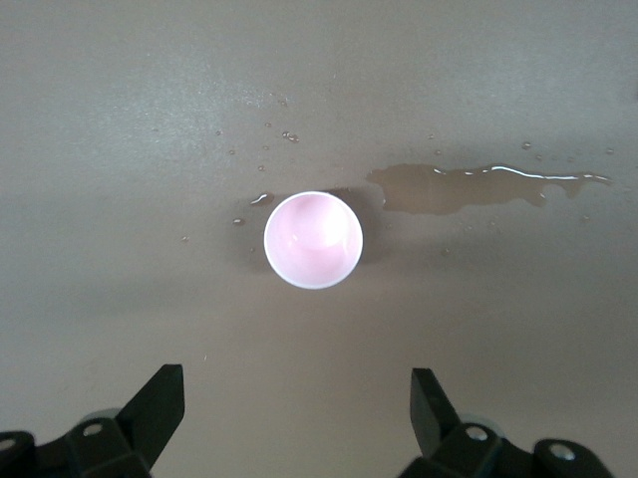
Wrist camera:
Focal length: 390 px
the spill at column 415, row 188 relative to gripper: Right: 9.9 cm, up: 9.6 cm, forward: 21.7 cm.
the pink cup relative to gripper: Right: 0.1 cm, up: 5.0 cm, forward: 22.3 cm.
